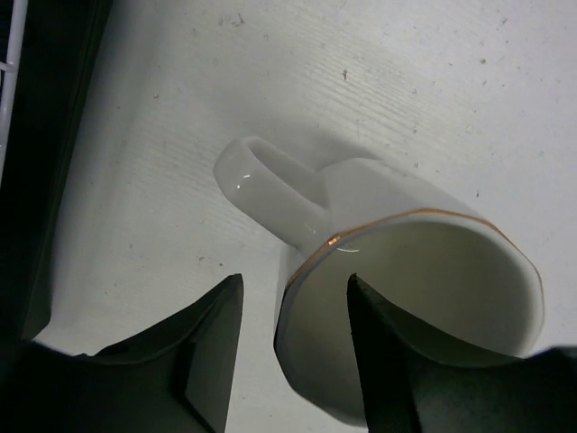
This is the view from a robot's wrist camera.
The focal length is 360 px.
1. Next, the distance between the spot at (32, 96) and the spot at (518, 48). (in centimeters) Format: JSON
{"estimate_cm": 22.4}
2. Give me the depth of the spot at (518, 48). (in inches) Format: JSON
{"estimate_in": 7.1}
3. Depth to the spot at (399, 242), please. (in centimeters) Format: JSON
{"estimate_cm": 20.5}
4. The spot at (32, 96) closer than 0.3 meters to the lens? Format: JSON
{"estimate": true}
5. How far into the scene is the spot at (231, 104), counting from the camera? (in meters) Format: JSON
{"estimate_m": 0.185}
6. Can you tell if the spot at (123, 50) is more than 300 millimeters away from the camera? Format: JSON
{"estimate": false}
